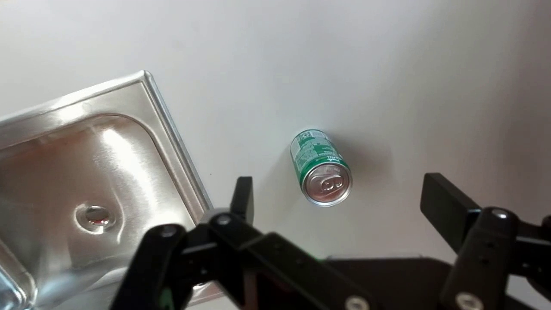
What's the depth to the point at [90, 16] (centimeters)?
It's 34.3 cm away.

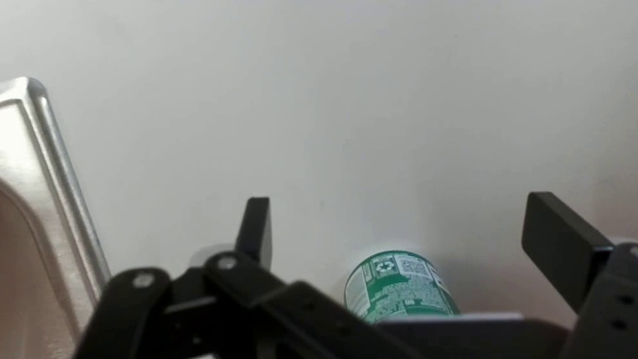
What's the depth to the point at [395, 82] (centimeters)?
It's 24.2 cm away.

